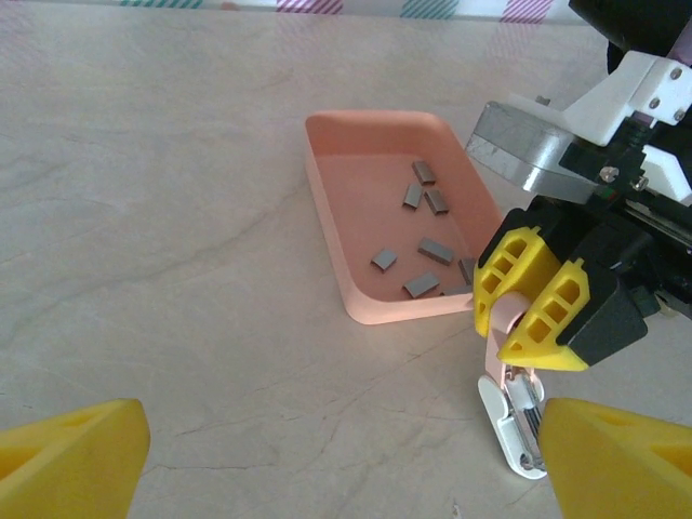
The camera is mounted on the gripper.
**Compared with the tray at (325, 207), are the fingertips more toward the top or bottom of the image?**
The fingertips are closer to the bottom edge than the tray at (325, 207).

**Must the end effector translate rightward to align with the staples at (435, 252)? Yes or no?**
yes

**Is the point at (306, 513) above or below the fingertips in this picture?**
In the picture, the point at (306, 513) is below the fingertips.

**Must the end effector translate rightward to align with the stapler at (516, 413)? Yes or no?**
yes

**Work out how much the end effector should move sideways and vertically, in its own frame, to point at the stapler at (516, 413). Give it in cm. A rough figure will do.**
It's 10 centimeters to the right and 11 centimeters down in the gripper's frame.

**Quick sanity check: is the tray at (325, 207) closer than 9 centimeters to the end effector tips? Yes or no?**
no

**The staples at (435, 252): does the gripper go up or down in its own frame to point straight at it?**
Move down.

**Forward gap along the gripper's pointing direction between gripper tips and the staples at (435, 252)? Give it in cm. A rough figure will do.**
About 23 centimeters, forward only.

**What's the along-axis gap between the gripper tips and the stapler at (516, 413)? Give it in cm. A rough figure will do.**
It's 11 centimeters.

